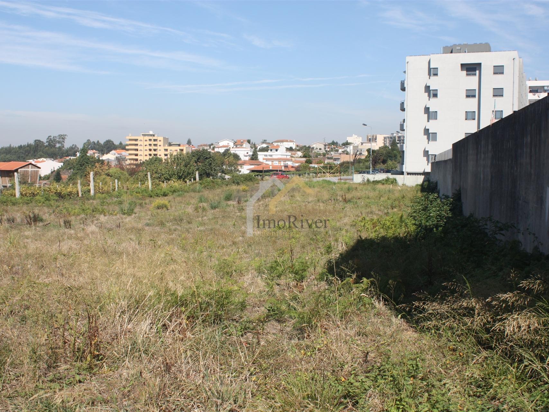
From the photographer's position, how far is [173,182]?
94.7ft

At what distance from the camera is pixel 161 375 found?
10.4 feet

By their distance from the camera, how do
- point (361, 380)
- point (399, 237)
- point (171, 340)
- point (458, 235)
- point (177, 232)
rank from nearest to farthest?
point (361, 380), point (171, 340), point (458, 235), point (399, 237), point (177, 232)

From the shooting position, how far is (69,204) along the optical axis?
17.8 m

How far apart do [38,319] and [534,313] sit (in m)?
4.30

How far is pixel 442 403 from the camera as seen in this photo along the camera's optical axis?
8.98ft

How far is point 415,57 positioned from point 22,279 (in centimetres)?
4023

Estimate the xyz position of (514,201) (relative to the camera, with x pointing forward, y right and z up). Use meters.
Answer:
(6.56, 3.78, 0.08)

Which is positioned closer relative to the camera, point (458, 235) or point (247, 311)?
point (247, 311)

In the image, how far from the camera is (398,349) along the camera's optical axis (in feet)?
11.3

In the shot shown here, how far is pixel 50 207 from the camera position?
16.9 m

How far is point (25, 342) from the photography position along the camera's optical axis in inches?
146

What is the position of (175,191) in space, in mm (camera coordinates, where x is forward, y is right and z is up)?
(24889, -5767, 851)

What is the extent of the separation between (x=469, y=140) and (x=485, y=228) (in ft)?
15.8

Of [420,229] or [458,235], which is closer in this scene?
[458,235]

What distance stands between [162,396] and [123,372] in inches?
19.0

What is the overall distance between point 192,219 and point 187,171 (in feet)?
67.7

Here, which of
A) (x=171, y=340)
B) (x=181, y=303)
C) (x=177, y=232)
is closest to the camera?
(x=171, y=340)

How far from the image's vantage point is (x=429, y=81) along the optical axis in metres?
38.6

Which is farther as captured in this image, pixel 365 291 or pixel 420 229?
pixel 420 229

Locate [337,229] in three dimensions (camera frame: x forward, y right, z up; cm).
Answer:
(1073, 160, -61)

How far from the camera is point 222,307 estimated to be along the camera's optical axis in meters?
4.58

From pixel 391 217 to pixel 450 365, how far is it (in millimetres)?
8235
